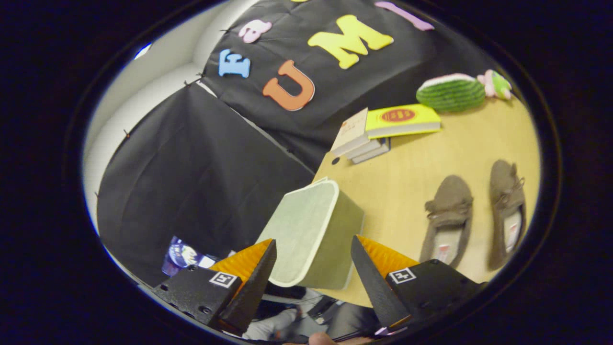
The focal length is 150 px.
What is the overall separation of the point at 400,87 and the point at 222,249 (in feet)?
5.365

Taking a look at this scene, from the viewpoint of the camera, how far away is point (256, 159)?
3.475 feet

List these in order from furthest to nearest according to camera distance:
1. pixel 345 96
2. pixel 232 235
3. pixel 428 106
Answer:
pixel 232 235
pixel 345 96
pixel 428 106

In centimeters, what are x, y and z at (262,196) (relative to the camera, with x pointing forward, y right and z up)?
(106.5, -35.1, -18.3)

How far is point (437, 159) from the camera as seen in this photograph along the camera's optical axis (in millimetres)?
323

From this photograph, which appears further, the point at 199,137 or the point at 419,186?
the point at 199,137

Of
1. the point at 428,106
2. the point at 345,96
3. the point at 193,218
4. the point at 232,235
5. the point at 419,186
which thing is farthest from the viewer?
the point at 232,235

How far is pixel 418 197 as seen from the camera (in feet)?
1.038

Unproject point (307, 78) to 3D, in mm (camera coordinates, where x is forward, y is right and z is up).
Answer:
(689, -20, 606)

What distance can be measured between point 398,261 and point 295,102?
37.71 inches

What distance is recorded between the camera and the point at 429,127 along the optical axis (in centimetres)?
38.3

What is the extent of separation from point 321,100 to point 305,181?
70.9cm

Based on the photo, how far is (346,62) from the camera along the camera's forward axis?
54.7 cm

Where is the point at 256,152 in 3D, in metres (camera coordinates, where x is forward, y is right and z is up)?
(1.058, -0.393, 0.181)

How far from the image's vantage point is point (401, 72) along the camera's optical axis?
473 mm

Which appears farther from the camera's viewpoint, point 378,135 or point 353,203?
point 378,135

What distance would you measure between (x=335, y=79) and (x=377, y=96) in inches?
9.25

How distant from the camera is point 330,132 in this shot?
2.995 feet

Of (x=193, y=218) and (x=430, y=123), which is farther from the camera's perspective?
(x=193, y=218)

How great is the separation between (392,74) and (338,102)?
36.0cm

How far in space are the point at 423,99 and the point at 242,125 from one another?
1.126 m

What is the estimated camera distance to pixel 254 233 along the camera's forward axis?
40.19 inches

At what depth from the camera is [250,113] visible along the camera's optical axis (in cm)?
95.8
